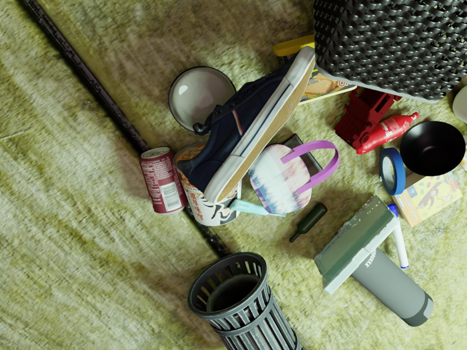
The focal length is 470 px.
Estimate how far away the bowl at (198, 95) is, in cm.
81.2
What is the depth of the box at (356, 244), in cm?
93.0
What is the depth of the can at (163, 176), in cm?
84.6
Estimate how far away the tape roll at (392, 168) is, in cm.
91.7
